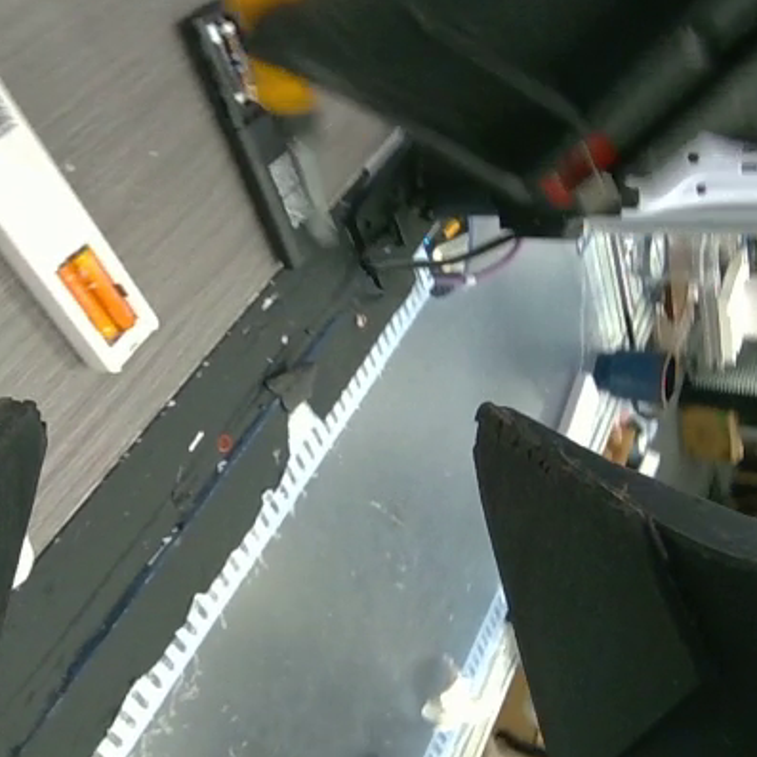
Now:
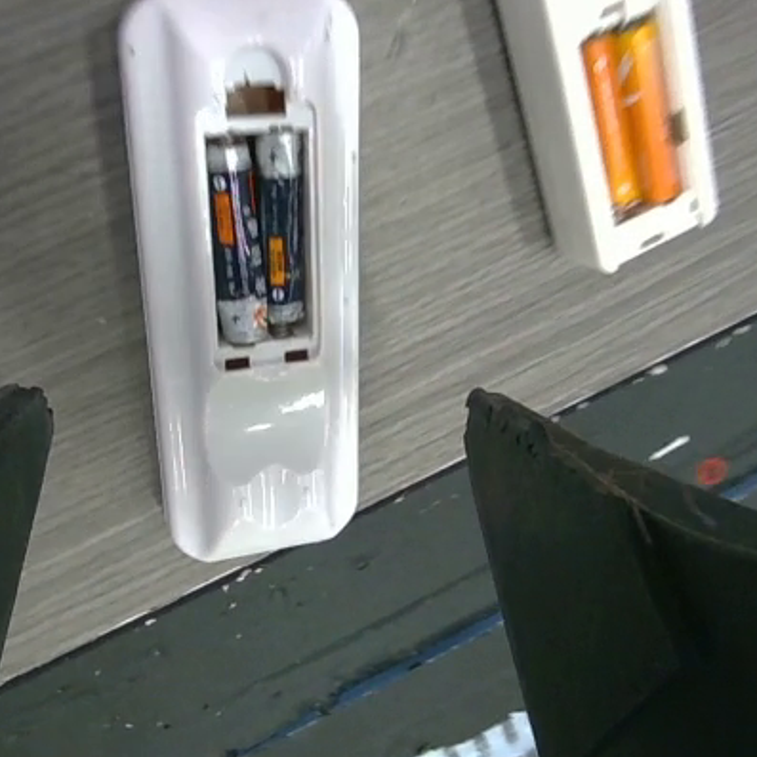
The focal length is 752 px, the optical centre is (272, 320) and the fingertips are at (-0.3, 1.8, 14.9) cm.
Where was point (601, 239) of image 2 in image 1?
[105, 357]
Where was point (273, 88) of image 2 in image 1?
out of view
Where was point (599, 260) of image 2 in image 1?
[108, 368]
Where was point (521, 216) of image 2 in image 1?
[62, 357]
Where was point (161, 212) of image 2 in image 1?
out of view
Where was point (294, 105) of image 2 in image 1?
out of view
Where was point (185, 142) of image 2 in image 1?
out of view
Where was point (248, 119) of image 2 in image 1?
out of view
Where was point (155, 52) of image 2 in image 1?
out of view
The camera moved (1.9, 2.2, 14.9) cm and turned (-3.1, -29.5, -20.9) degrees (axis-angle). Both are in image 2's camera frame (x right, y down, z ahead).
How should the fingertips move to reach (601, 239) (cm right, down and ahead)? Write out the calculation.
Match in image 1: (105, 357)
Lens distortion: small
Corrected for the turn = (105, 357) rotated by (3.1, 29.5, 20.9) degrees = (498, 326)
Parallax in x = 498 - 601 = -103 px
Pixels from centre = 498 - 272 = 226 px
Depth = (focal length * move right - pixels from centre * move ahead) / parallax = (752 * 1.9 - 226 * 14.9) / (-103) = (1428.8 - 3367.4) / (-103) = -1938.6 / (-103) = 18.8 cm
Right of the camera = (x - centre x) * depth / focal length = (601 - 272) * 18.8 / 752 = 8.2 cm
Down from the camera = (y - centre y) * depth / focal length = (239 - 320) * 18.8 / 752 = -2.0 cm
From the fingertips = (right, down, depth) - fingertips = (8.2, -2.0, 18.8) - (-0.3, 1.8, 14.9) = (8.5, -3.8, 3.9) cm
Between the fingers? no
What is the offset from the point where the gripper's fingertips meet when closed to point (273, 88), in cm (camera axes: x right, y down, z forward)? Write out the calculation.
Match in image 1: out of view, so can't triangulate
Estimated depth ≈ 14.9 cm
Right of the camera = (x - centre x) * depth / focal length = (273 - 272) * 14.9 / 752 = 0.0 cm
Down from the camera = (y - centre y) * depth / focal length = (88 - 320) * 14.9 / 752 = -4.6 cm
From the fingertips = (right, down, depth) - fingertips = (0.0, -4.6, 14.9) - (-0.3, 1.8, 14.9) = (0.3, -6.4, 0.0) cm
Between the fingers? no
